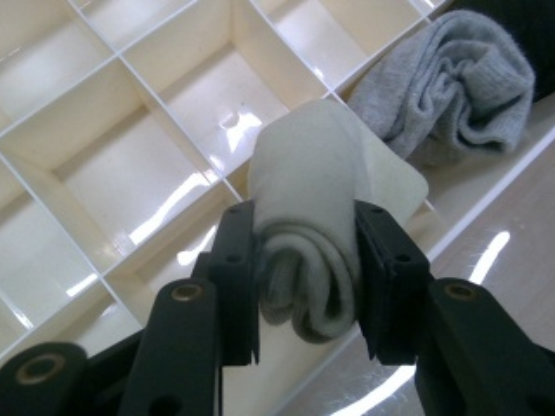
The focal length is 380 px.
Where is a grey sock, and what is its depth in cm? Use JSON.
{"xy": [444, 92], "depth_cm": 13.9}
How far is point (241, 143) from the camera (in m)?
0.194
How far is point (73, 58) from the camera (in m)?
0.188
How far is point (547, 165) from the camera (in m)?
0.217
